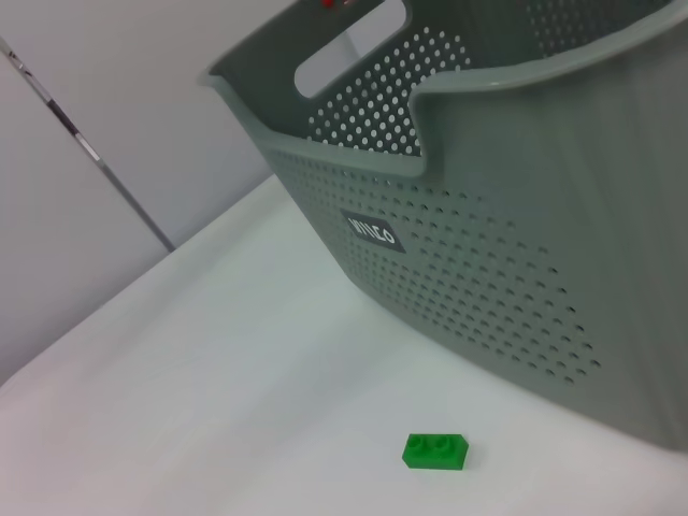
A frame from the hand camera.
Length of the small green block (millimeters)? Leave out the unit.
33
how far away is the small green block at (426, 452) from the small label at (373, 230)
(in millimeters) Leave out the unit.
119
